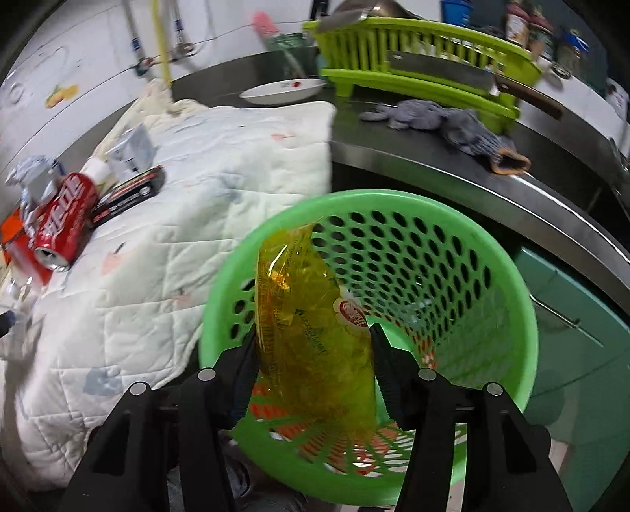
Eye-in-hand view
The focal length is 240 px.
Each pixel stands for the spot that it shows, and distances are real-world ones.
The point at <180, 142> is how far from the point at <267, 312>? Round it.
37 cm or so.

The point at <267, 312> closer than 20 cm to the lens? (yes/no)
Yes.

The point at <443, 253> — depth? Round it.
Roughly 24 cm from the viewpoint.

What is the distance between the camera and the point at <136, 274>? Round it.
Roughly 18 cm.

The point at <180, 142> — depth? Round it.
Estimated at 32 cm.

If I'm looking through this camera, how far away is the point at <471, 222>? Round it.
Somewhere near 20 cm.

